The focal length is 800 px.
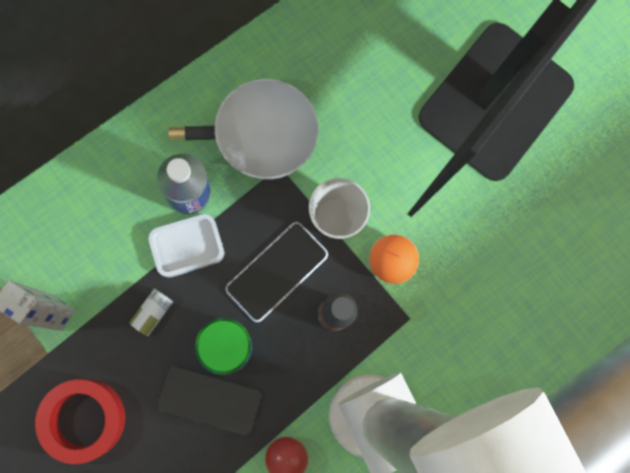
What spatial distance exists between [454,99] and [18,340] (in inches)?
47.74

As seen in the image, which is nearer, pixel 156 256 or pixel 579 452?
pixel 579 452

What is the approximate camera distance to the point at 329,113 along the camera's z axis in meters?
1.231

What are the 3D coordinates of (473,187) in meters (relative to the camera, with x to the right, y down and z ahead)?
(0.245, -0.075, 1.228)

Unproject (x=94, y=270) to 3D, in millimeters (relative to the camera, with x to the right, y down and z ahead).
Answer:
(-324, 50, 1170)

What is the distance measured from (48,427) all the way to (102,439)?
7.5 cm

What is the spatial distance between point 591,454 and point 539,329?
2.463 ft

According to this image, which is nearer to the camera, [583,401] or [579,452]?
[579,452]

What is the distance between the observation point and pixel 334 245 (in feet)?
3.933

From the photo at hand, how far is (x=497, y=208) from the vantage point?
1225 millimetres

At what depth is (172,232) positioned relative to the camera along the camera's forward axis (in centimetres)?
118.3

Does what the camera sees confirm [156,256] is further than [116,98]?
No

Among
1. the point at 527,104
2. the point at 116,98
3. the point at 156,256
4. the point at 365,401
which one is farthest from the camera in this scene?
the point at 116,98

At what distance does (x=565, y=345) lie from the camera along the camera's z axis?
1199 millimetres

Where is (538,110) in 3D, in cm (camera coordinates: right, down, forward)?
(35.0, -19.6, 124.4)

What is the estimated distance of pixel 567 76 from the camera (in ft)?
4.121

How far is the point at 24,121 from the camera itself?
4.260ft

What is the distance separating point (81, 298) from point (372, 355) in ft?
1.429

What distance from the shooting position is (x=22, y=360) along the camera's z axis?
6.155ft

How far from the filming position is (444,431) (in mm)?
495

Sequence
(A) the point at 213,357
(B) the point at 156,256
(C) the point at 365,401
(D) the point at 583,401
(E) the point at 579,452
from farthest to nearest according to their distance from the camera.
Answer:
(B) the point at 156,256, (A) the point at 213,357, (C) the point at 365,401, (D) the point at 583,401, (E) the point at 579,452

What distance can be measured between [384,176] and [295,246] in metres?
0.176

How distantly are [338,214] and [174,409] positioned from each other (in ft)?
1.221
